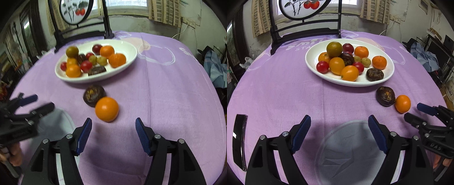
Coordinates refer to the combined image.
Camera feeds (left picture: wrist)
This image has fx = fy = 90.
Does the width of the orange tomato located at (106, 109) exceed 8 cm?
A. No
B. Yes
A
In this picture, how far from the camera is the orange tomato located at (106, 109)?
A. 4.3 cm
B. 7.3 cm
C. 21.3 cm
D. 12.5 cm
D
